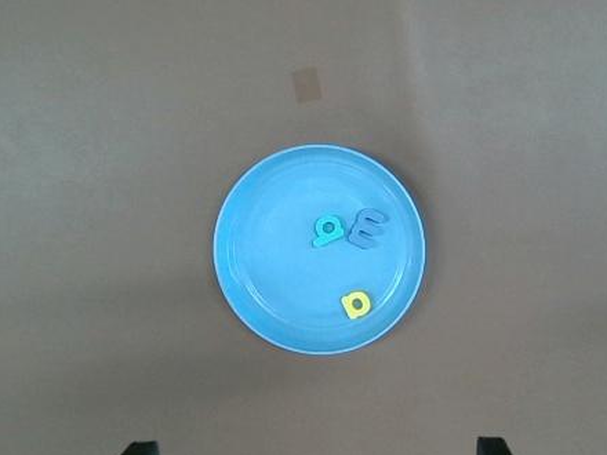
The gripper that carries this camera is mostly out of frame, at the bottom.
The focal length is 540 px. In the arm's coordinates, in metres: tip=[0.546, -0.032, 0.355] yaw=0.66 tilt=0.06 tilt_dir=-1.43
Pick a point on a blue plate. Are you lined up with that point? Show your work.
Blue plate: pixel (293, 290)
Where the gripper would land: (356, 258)
Offset right in the image ~ -0.062 m
Offset up in the image ~ -0.031 m
Image right, in the arm's axes = (cos(yaw), sin(yaw)) = (cos(0.66), sin(0.66)) = (0.790, 0.613)
Image up, in the arm's axes = (-sin(yaw), cos(yaw)) = (-0.613, 0.790)
Move = offset right * image right + offset up * image up = -0.062 * (0.790, 0.613) + (-0.031) * (-0.613, 0.790) = (-0.030, -0.062) m
Goal = tip + move = (0.546, -0.032) + (-0.030, -0.062) = (0.516, -0.094) m
Length of the move = sqrt((-0.030)**2 + (-0.062)**2) = 0.069 m
Lined up (within 0.02 m)? 0.069 >= 0.02, so no
